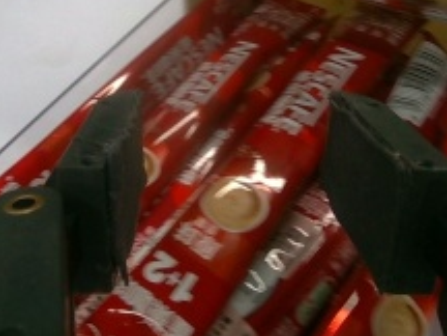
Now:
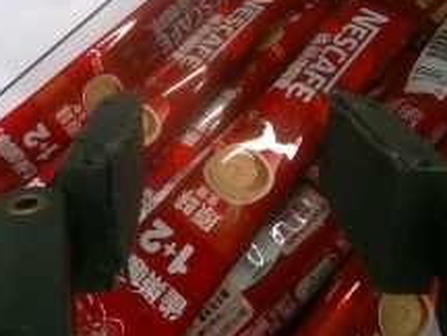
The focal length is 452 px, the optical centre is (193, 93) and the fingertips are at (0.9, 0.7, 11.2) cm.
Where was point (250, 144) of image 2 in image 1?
[243, 177]
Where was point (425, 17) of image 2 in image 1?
[397, 52]
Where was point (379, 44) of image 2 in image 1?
[357, 78]
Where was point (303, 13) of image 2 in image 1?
[286, 56]
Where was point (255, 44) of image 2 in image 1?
[244, 87]
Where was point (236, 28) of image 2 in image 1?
[225, 72]
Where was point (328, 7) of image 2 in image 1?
[308, 49]
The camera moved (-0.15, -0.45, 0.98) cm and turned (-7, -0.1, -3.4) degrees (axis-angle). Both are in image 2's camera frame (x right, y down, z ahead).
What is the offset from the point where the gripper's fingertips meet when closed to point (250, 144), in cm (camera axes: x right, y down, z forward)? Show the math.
Match in image 1: (243, 177)
Lens distortion: small
With the camera's turn undone = (243, 177) rotated by (7, 0.1, 3.4) degrees = (240, 124)
Shift in y = 124 − 144 = -20 px
Pixels from centre = 124 − 93 = 31 px
Depth = (focal length × move down − pixels from centre × move ahead) ÷ shift = (452 × (-0.45) − 31 × 0.98) ÷ (-20) = (-203.4 − 30.38) ÷ (-20) = -233.78 ÷ (-20) = 11.7 cm
Right of the camera = (x − centre x) × depth ÷ focal length = (250 − 193) × 11.7 ÷ 452 = 1.5 cm
Down from the camera = (y − centre y) × depth ÷ focal length = (144 − 93) × 11.7 ÷ 452 = 1.3 cm
From the fingertips = (right, down, depth) − fingertips = (1.5, 1.3, 11.7) − (0.9, 0.7, 11.2) = (0.6, 0.6, 0.5) cm
Between the fingers? yes
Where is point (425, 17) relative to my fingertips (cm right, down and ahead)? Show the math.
Match in image 1: (397, 52)
Lens distortion: small
With the camera's turn undone = (397, 52) rotated by (7, 0.1, 3.4) degrees = (405, 8)
Shift in x = 405 − 425 = -20 px
Pixels from centre = 405 − 193 = 212 px
Depth = (focal length × move right − pixels from centre × move ahead) ÷ shift = (452 × (-0.15) − 212 × 0.98) ÷ (-20) = (-67.8 − 207.76) ÷ (-20) = -275.56 ÷ (-20) = 13.8 cm
Right of the camera = (x − centre x) × depth ÷ focal length = (425 − 193) × 13.8 ÷ 452 = 7.1 cm
Down from the camera = (y − centre y) × depth ÷ focal length = (17 − 93) × 13.8 ÷ 452 = -2.3 cm
From the fingertips = (right, down, depth) − fingertips = (7.1, -2.3, 13.8) − (0.9, 0.7, 11.2) = (6.2, -3.0, 2.6) cm
Between the fingers? no
